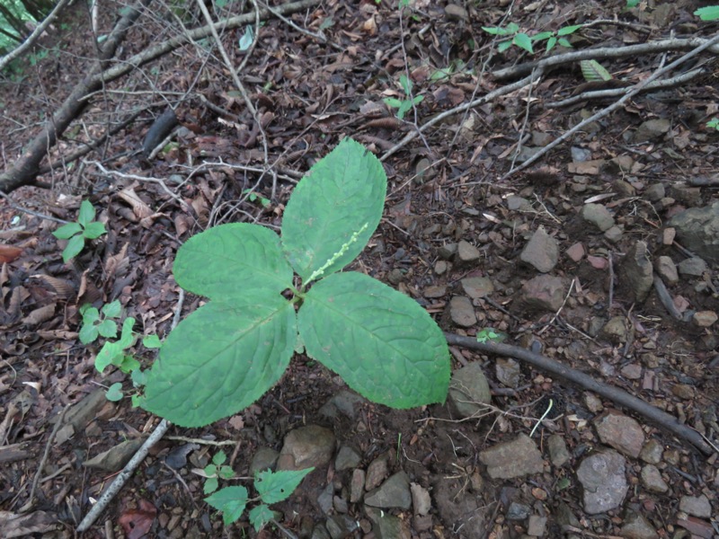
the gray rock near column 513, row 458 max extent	0.053 meters
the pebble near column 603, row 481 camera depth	0.410 meters
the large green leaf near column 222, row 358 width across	0.079 meters
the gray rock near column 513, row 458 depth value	0.429 meters
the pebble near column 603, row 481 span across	0.044 meters
